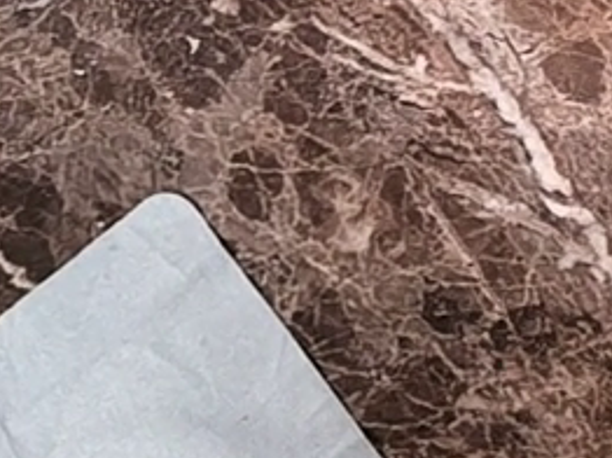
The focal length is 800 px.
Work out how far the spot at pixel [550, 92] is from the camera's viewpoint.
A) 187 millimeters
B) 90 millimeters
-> A) 187 millimeters
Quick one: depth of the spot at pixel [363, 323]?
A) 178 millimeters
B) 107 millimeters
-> A) 178 millimeters
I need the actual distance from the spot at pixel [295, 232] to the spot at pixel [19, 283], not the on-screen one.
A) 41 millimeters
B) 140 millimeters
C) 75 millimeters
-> C) 75 millimeters
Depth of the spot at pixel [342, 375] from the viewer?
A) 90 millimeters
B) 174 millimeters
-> B) 174 millimeters
